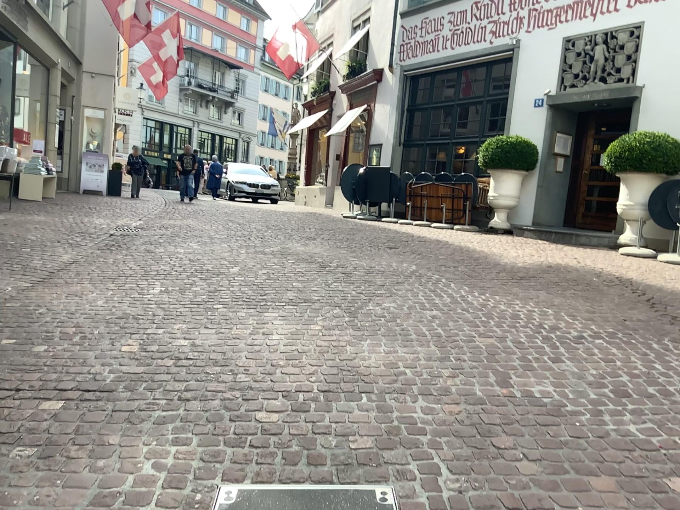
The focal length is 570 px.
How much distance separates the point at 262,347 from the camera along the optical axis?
3.51 meters

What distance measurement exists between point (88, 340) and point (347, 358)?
64.8 inches

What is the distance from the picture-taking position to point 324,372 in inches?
125

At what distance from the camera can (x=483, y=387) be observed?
3031mm

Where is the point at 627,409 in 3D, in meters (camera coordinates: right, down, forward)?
(1.47, 0.78, 2.85)

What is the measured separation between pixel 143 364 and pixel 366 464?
1.53m

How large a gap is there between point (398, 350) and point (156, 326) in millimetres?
1654

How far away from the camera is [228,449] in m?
2.34

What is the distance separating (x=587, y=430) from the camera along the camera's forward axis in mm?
2617

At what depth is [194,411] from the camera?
2.65 meters

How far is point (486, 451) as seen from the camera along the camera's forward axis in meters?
2.39

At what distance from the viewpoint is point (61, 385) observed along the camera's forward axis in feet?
9.39

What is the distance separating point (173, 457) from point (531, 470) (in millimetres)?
1437

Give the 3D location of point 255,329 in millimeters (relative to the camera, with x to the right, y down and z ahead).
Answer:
(-544, 507, 3869)

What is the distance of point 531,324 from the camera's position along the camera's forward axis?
166 inches

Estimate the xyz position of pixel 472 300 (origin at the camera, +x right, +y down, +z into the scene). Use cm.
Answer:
(119, 39, 487)

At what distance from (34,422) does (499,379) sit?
91.7 inches
